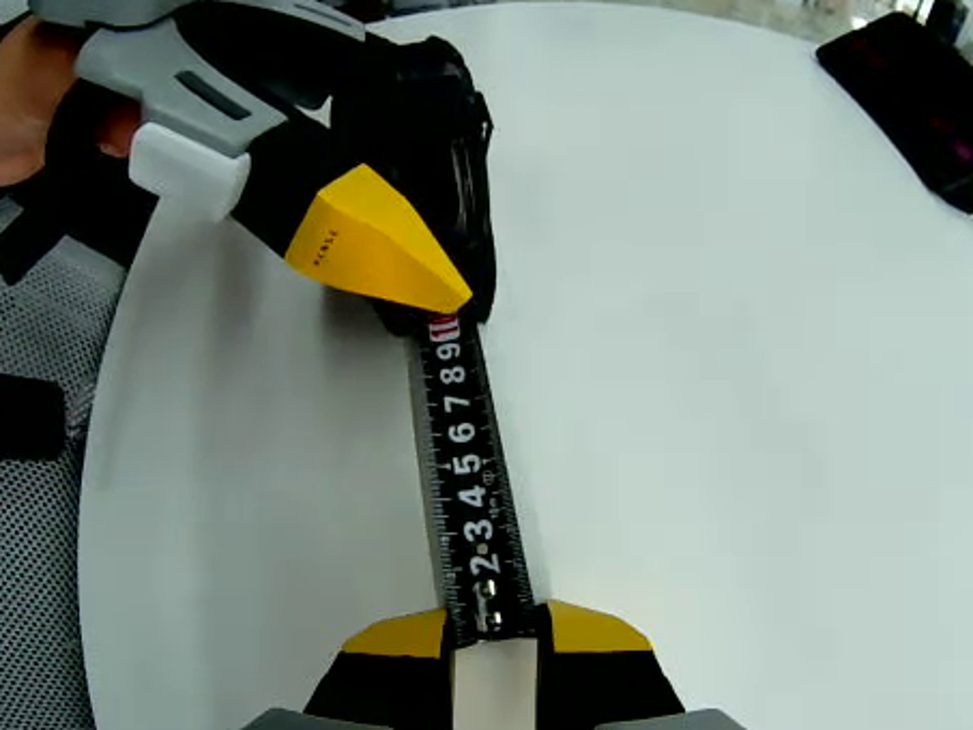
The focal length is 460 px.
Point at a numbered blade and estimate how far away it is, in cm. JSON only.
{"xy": [475, 533], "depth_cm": 11.3}
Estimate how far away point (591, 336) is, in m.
0.157
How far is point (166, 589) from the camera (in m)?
0.126
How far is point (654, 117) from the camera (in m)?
0.207
